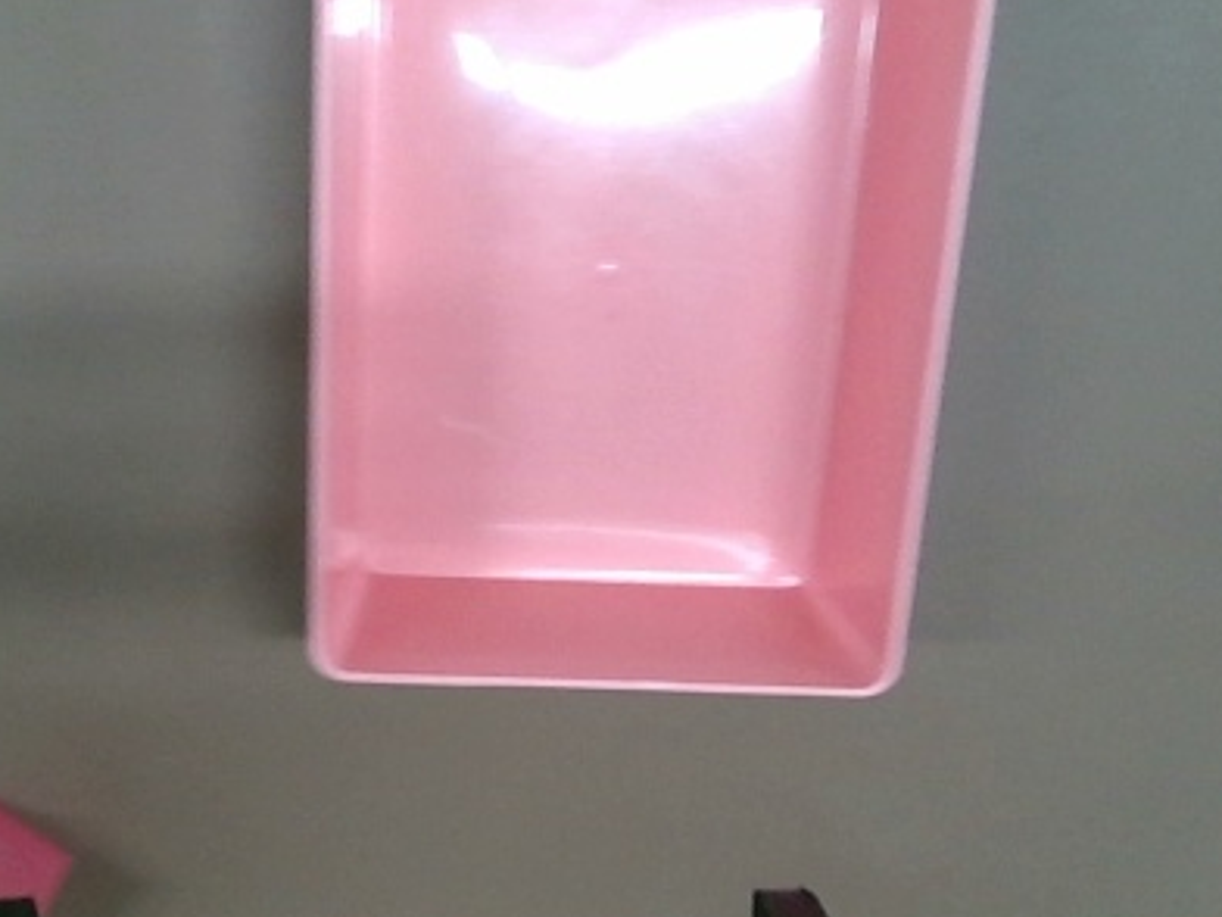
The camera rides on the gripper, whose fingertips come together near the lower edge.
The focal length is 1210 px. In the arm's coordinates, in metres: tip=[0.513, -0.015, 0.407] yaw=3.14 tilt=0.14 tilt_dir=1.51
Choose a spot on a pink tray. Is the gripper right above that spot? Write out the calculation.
Pink tray: pixel (653, 88)
Where the gripper would land: (452, 375)
Offset right in the picture: about 0.090 m
Offset up in the picture: about 0.126 m
Picture right, in the arm's axes = (cos(yaw), sin(yaw)) = (cos(3.14), sin(3.14)) = (-1.000, 0.002)
Picture up, in the arm's axes = (-sin(yaw), cos(yaw)) = (-0.002, -1.000)
Move = offset right * picture right + offset up * picture up = 0.090 * (-1.000, 0.002) + 0.126 * (-0.002, -1.000) = (-0.090, -0.126) m
New position = tip + move = (0.513, -0.015) + (-0.090, -0.126) = (0.423, -0.141) m
Length of the move = sqrt((-0.090)^2 + (-0.126)^2) = 0.155 m
Lined up (within 0.02 m)? 0.155 >= 0.02, so no
